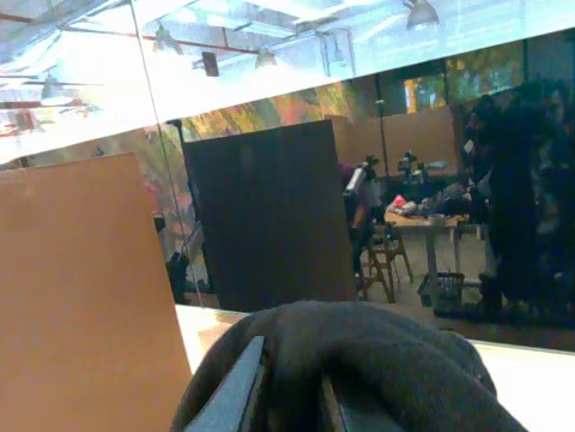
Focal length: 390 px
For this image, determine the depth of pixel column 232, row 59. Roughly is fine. About 75 cm.
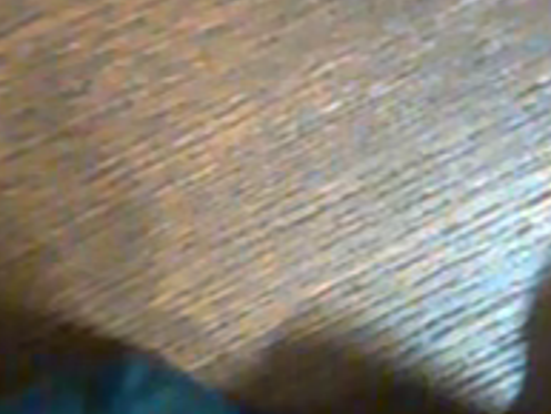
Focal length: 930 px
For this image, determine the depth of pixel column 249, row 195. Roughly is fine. About 12 cm.
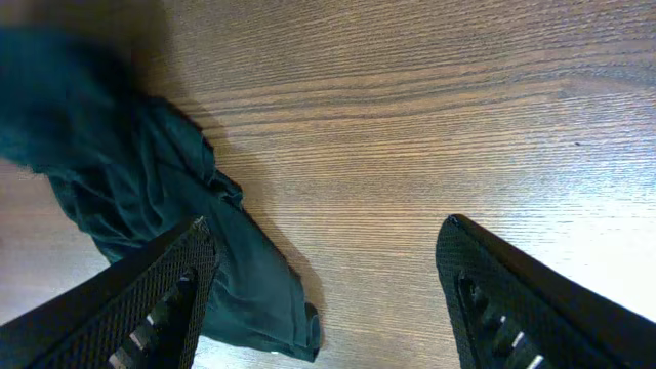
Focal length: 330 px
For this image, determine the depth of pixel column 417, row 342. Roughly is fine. About 27 cm.
